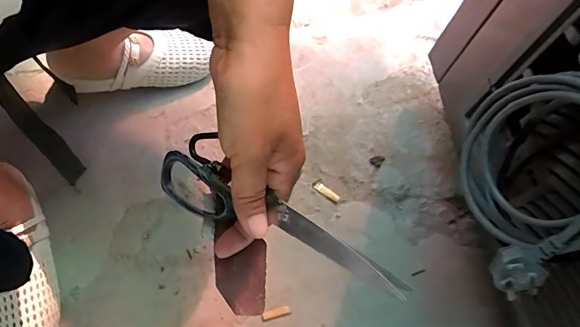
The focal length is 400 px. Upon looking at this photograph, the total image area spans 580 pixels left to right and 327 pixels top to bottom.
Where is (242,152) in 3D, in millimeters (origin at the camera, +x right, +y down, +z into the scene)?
(-29, -6, 234)

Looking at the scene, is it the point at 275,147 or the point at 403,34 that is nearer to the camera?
the point at 275,147

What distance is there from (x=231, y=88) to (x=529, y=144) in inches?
13.21

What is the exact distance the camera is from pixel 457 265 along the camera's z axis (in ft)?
1.782

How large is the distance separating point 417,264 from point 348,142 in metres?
0.183

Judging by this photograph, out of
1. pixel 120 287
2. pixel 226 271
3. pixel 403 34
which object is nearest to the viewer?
pixel 226 271

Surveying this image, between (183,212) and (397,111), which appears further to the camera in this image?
(397,111)

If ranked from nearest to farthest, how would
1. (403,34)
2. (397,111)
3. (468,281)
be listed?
(468,281) → (397,111) → (403,34)

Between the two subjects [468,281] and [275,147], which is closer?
[275,147]

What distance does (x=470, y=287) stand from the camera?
533 mm

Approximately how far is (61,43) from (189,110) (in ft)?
0.717

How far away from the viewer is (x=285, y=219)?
25.8 centimetres

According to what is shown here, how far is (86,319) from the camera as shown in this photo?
1.513ft

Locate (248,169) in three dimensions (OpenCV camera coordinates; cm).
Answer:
(-2.6, 0.3, 23.9)

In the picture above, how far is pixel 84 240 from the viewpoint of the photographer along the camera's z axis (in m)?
0.505

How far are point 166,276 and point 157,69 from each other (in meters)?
0.298

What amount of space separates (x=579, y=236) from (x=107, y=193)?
503mm

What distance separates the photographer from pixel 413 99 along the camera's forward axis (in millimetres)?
647

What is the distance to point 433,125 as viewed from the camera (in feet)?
2.074

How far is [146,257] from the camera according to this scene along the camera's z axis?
0.502m

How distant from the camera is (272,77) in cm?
23.3

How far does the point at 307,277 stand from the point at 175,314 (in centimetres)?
16.9

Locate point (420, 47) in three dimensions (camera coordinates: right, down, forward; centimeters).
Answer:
(20.5, -18.9, 69.9)
